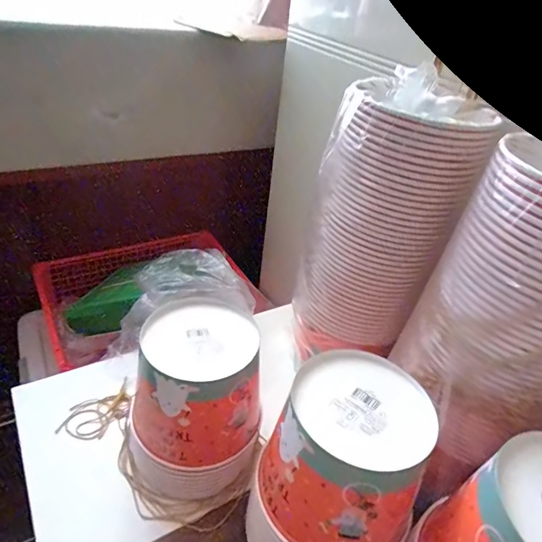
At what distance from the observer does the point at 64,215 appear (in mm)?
859

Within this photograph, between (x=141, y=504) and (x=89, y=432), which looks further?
(x=89, y=432)

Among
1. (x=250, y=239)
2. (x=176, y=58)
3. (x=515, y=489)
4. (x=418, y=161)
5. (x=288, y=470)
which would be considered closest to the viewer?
(x=515, y=489)

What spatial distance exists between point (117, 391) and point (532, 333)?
52.6cm

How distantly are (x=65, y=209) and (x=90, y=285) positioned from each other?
310mm

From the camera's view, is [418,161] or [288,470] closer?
[288,470]

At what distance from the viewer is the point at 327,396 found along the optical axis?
1.254 ft

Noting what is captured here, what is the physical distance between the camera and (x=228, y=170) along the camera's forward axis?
1.105m

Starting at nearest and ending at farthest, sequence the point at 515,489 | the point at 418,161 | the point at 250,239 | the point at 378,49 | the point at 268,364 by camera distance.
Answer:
the point at 515,489 < the point at 418,161 < the point at 268,364 < the point at 250,239 < the point at 378,49

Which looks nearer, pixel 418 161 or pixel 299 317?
pixel 418 161

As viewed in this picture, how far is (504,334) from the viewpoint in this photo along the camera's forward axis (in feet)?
1.184

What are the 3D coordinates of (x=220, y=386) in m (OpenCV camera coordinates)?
(-0.052, 0.118, 0.426)

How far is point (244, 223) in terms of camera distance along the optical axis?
3.947ft

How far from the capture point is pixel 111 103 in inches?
35.59

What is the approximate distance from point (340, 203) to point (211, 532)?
41.6cm

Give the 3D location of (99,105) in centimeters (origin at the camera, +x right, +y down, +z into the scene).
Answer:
(-35.9, -34.6, 86.9)

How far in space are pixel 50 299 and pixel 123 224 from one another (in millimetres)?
261

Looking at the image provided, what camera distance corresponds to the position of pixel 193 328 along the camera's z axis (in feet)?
1.596

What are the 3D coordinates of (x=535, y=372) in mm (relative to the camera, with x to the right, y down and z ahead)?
(232, 89, 365)

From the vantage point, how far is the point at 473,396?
15.72 inches

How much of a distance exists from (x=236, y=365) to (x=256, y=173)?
31.09 inches

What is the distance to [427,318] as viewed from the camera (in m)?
0.437

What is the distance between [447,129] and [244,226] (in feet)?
2.716
